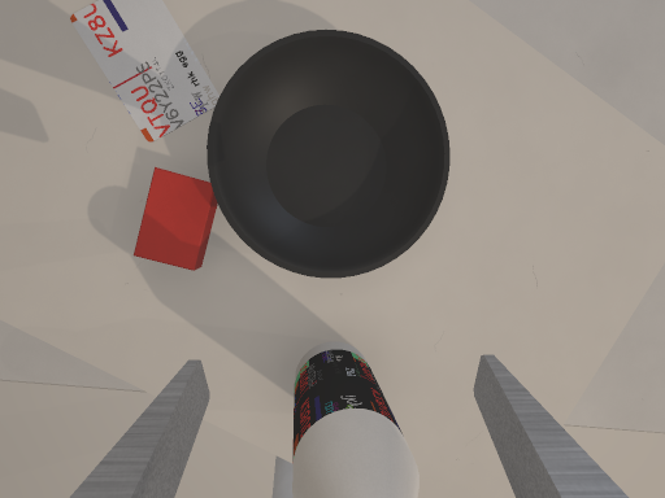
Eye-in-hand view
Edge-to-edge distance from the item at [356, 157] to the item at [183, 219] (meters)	0.010 m
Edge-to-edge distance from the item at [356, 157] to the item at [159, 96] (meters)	0.029 m
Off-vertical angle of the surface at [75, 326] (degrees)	90 deg
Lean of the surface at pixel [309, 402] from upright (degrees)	0 deg
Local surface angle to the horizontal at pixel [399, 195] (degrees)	40 deg
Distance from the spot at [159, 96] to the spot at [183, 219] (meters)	0.081 m
